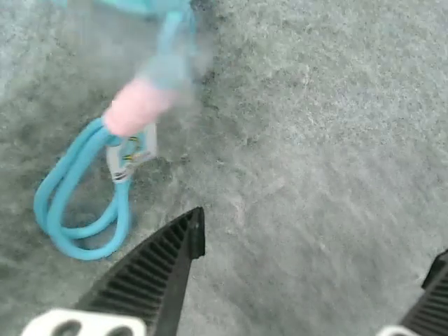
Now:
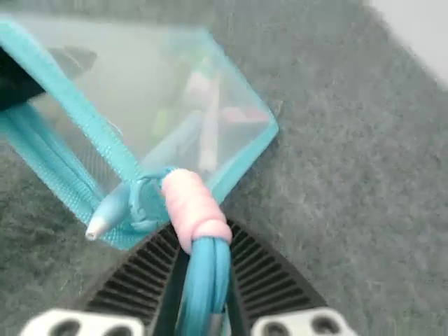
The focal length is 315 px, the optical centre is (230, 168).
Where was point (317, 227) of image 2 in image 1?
[369, 231]
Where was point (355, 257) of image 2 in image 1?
[421, 269]
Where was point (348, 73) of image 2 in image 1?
[396, 27]
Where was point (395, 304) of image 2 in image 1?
out of view
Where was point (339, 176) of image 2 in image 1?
[394, 162]
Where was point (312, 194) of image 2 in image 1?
[360, 186]
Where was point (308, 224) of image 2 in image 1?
[357, 227]
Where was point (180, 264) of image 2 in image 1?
on the gripper
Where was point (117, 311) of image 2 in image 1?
on the gripper
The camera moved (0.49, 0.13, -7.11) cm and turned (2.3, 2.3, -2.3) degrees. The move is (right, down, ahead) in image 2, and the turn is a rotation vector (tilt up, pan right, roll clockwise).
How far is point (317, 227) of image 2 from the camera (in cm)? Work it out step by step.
In image 1: (369, 231)
Lens distortion: small
Without the rotation = (369, 231) rotated by (-2.3, -2.3, 2.3) degrees = (352, 248)
Disparity in x = 352 − 317 = 35 px
Pixels from centre = 352 − 230 = 122 px
Depth = (focal length × move right − pixels from centre × move ahead) / disparity = (315 × 0.49 − 122 × (-7.11)) / 35 = (154.35 − (-867.42)) / 35 = 1021.77 / 35 = 29.2 cm
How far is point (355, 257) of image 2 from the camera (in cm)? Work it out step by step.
In image 1: (421, 269)
Lens distortion: small
Without the rotation = (421, 269) rotated by (-2.3, -2.3, 2.3) degrees = (402, 288)
Disparity in x = 402 − 355 = 47 px
Pixels from centre = 402 − 230 = 172 px
Depth = (focal length × move right − pixels from centre × move ahead) / disparity = (315 × 0.49 − 172 × (-7.11)) / 47 = (154.35 − (-1222.92)) / 47 = 1377.27 / 47 = 29.3 cm
